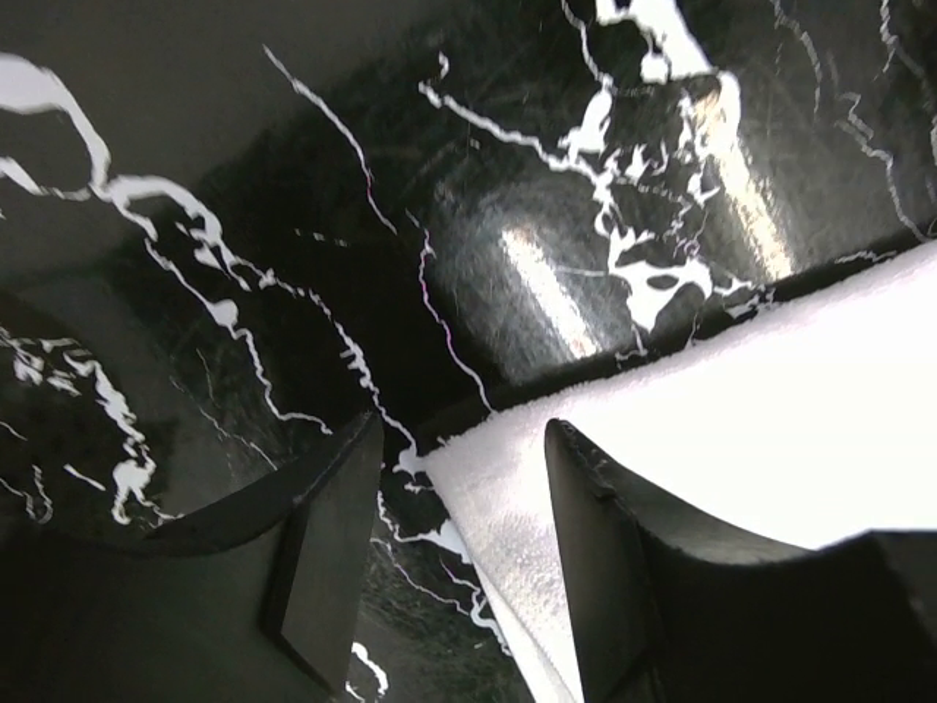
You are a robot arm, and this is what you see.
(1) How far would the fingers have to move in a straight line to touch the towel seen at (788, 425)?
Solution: The towel seen at (788, 425) is 4.2 in away.
